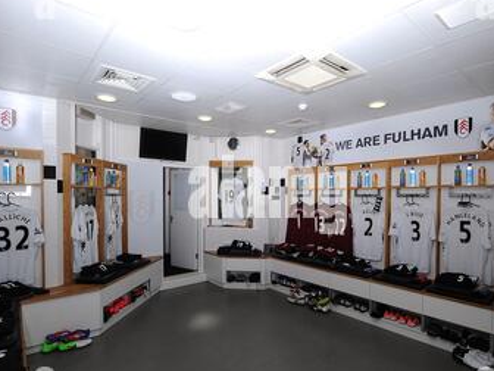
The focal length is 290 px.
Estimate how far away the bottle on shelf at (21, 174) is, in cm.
316.6
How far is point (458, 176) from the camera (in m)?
3.33
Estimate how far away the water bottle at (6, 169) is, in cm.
310.1
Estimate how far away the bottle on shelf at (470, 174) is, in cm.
324.0
